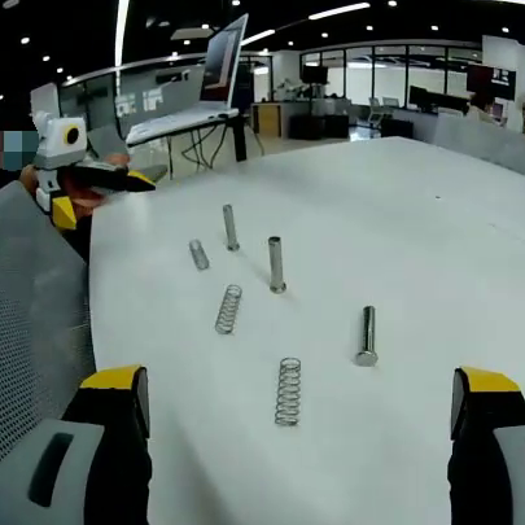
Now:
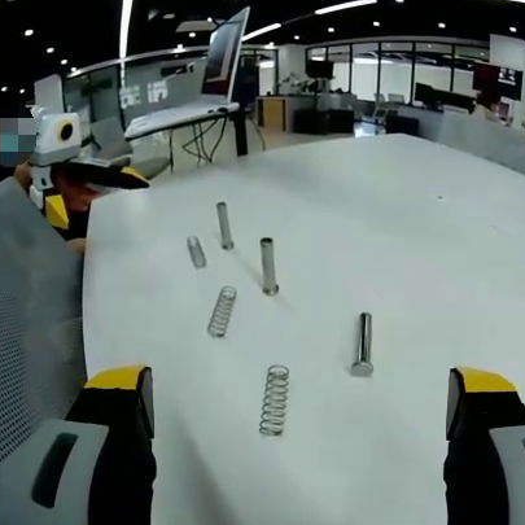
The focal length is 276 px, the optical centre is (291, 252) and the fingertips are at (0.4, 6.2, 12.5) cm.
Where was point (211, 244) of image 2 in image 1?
[216, 246]
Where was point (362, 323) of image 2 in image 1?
[366, 316]
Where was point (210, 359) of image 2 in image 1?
[214, 357]
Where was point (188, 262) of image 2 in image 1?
[191, 264]
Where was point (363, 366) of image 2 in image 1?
[367, 355]
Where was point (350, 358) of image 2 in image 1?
[355, 349]
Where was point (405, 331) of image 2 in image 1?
[407, 324]
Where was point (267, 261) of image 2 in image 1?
[275, 259]
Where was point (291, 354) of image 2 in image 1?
[299, 348]
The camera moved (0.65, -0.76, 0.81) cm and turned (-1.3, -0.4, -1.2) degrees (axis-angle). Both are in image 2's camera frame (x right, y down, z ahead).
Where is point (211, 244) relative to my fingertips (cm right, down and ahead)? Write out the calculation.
Match in image 1: (216, 246)
Lens distortion: small
Corrected for the turn = (216, 246) rotated by (1.3, 0.4, 1.2) degrees = (218, 238)
Disparity in x = 218 - 211 = 7 px, too small to triangulate
Depth by eye ~ 34.9 cm
Right of the camera ~ -10.3 cm
Down from the camera ~ -1.1 cm
From the fingertips = (right, down, depth) - fingertips = (-10.3, -1.1, 34.9) - (0.4, 6.2, 12.5) = (-10.7, -7.3, 22.4) cm
Between the fingers? no
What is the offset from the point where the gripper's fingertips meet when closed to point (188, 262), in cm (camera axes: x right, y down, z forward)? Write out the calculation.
Match in image 1: (191, 264)
Lens distortion: small
Corrected for the turn = (191, 264) rotated by (1.3, 0.4, 1.2) degrees = (193, 256)
Disparity in y = 256 - 262 = -6 px, too small to triangulate
Depth by eye ~ 31.7 cm
Right of the camera ~ -12.4 cm
Down from the camera ~ 1.2 cm
From the fingertips = (right, down, depth) - fingertips = (-12.4, 1.2, 31.7) - (0.4, 6.2, 12.5) = (-12.8, -5.0, 19.2) cm
Between the fingers? no
